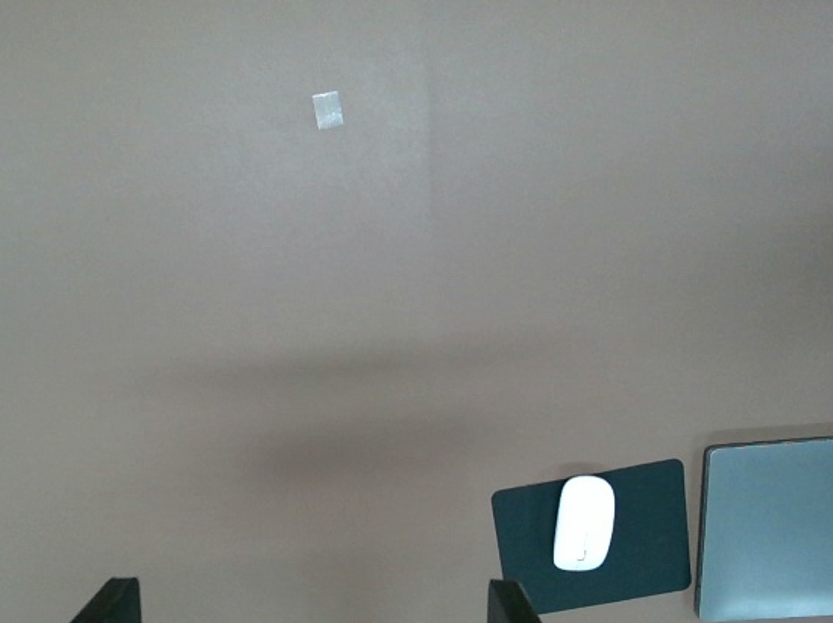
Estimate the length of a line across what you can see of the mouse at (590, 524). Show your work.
Actual size ≈ 5.9 cm
Edge pixels: (556, 520), (612, 527)
Apparent size = sqrt((612 - 556)^2 + (527 - 520)^2) = 56 px
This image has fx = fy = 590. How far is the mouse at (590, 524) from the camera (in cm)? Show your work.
Depth = focal length * actual size / apparent size = 590 * 5.9 / 56 = 62.2 cm
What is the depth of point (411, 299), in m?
0.580
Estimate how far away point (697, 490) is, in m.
0.626
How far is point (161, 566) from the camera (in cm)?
65.4
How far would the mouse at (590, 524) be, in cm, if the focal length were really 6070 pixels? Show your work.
Depth = focal length * actual size / apparent size = 6070 * 5.9 / 56 = 639.5 cm
